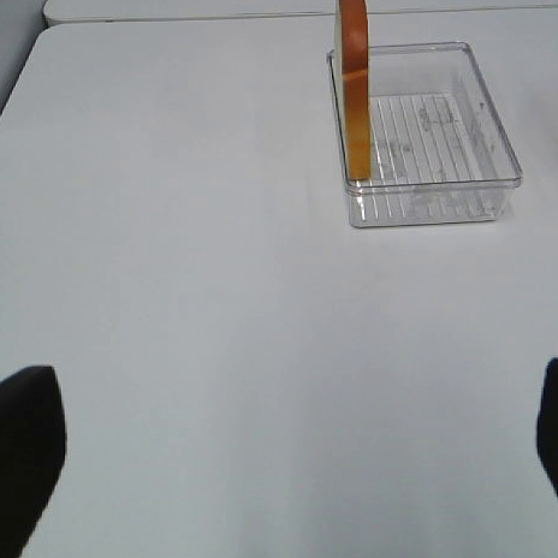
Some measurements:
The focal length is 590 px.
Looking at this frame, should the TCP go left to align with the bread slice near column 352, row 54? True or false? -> False
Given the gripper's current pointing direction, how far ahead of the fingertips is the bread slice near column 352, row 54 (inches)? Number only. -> 14
